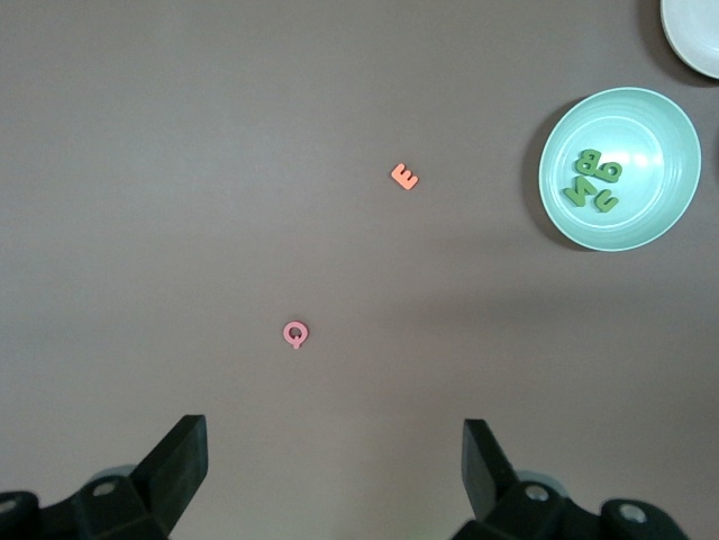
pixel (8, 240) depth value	595 mm.
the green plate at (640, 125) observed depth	544 mm.
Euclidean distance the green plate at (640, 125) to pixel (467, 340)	352 mm.
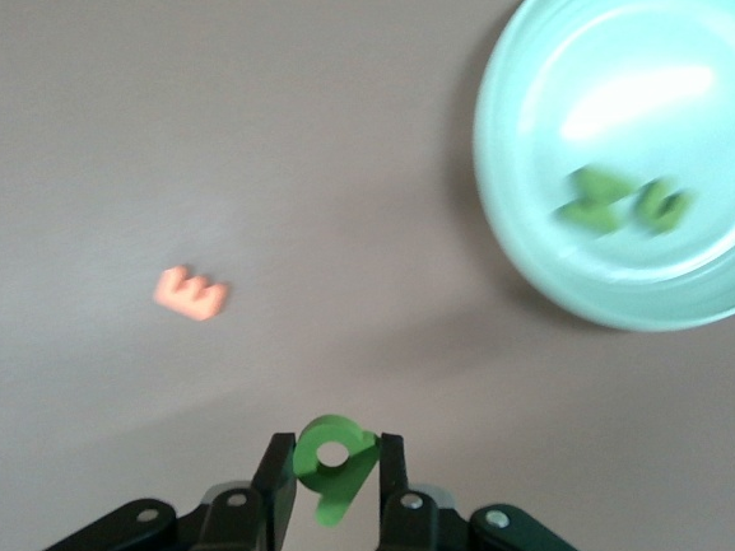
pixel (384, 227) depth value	275 mm.
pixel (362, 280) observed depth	278 mm.
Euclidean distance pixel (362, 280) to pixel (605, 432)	173 mm.
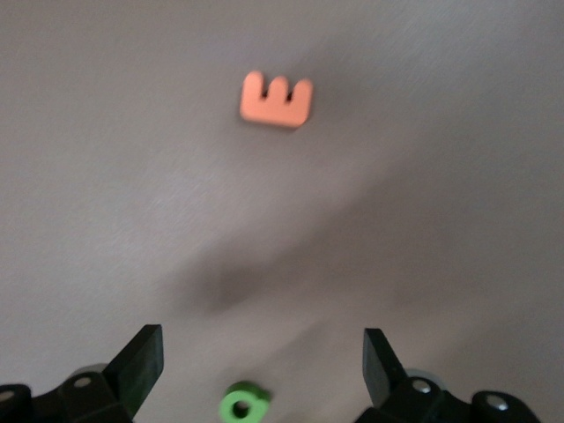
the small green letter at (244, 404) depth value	199 mm.
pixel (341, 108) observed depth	171 mm.
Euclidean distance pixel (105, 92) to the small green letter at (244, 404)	187 mm.
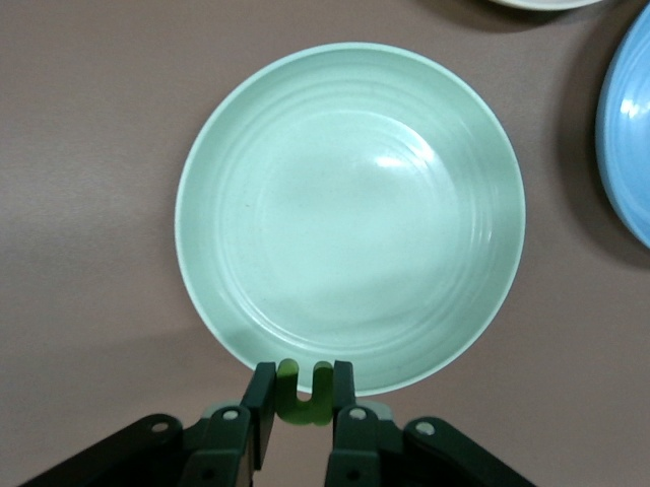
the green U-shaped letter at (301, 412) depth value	147 mm.
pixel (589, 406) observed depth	292 mm.
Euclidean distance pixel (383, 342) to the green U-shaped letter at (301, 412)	114 mm.
